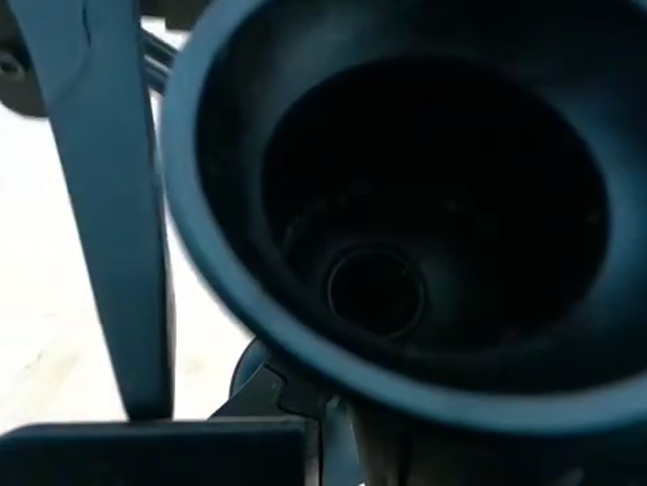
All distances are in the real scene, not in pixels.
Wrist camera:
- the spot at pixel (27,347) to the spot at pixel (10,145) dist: 203 mm
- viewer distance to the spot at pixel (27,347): 309 mm
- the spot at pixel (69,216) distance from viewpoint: 382 mm
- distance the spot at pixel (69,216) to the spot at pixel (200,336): 164 mm
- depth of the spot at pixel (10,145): 388 mm
